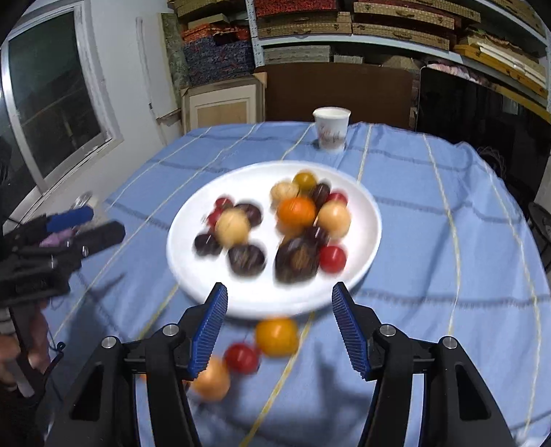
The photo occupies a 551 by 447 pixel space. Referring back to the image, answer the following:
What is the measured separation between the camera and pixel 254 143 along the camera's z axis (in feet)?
1.681

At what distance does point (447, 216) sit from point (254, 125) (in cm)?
53.4

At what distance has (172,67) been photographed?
1197 mm

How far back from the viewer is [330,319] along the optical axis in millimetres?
196

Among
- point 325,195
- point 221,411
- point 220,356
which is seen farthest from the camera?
point 325,195

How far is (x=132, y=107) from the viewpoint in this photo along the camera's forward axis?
42.26 inches

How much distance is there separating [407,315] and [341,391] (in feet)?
0.319

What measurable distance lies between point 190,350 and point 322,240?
0.592 feet

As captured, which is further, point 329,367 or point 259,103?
point 259,103

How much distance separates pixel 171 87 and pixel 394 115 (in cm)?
146.9

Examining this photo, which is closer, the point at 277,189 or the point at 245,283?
the point at 245,283

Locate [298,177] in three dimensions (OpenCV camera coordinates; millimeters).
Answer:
(32, -64, 307)

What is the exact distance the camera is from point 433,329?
159 millimetres

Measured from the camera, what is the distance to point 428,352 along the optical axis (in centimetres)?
6.1

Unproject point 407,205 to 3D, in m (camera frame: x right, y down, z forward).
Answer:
(0.200, -0.029, 0.299)

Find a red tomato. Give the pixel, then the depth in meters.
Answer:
[241,357], 0.157 meters

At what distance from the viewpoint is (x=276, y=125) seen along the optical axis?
579 mm

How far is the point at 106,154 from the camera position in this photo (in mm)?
1026
